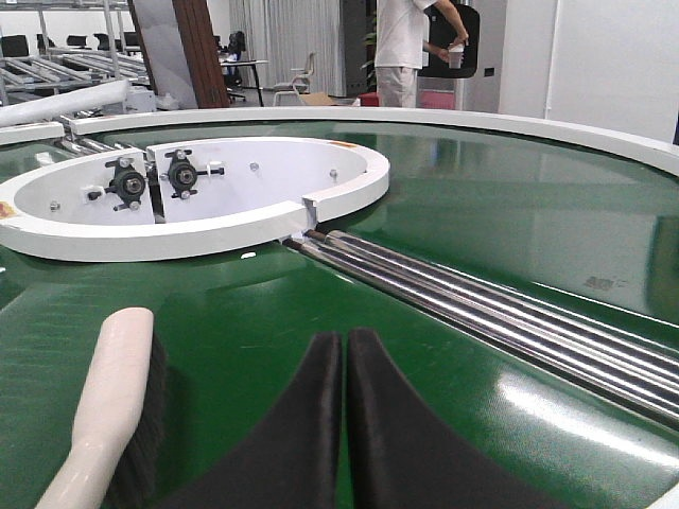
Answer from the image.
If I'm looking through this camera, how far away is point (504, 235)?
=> 69.2 centimeters.
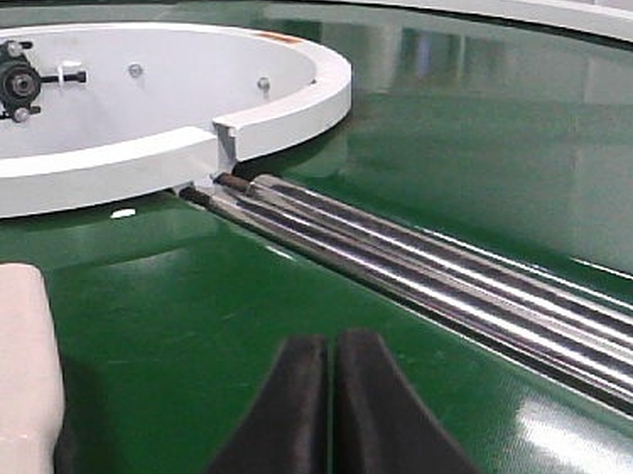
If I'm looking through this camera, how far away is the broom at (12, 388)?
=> 33.2 centimeters.
